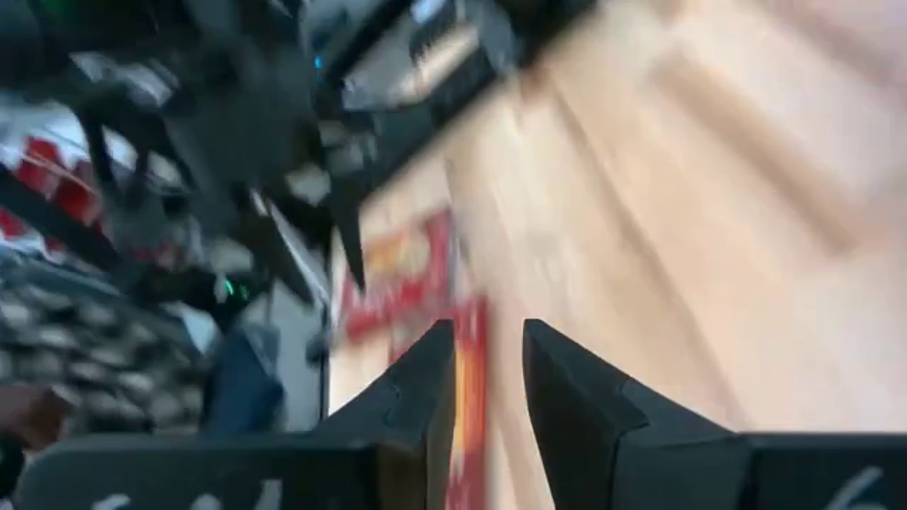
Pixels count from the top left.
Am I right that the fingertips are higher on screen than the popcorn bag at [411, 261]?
No.
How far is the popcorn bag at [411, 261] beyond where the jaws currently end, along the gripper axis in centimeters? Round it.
About 34 centimetres.
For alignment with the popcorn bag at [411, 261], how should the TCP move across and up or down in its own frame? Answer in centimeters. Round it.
Left by 5 centimetres, then down by 11 centimetres.
